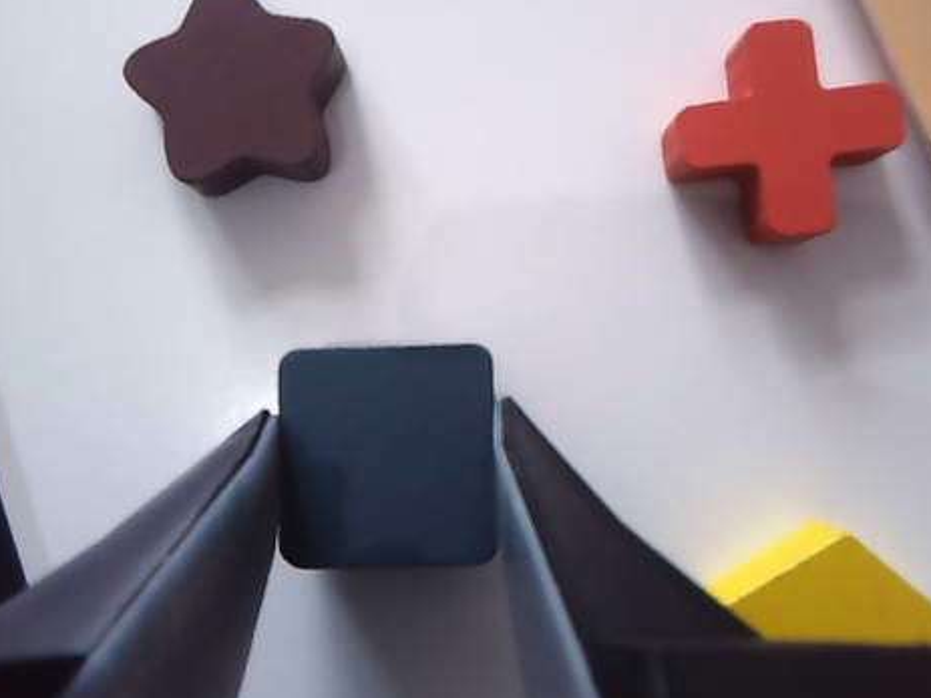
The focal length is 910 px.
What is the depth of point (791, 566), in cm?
13.4
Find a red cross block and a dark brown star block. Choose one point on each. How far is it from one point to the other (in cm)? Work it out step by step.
Red cross block: at (779, 131), depth ≈ 13.7 cm
Dark brown star block: at (242, 83), depth ≈ 14.2 cm
Difference in the image plane ≈ 8.2 cm
Depth difference = 14.2 − 13.7 = 0.5 cm
Distance = √(difference in the image plane² + depth difference²) = √(8.2² + 0.5²) = 8.2 cm
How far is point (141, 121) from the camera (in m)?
0.15
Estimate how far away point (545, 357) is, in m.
0.15
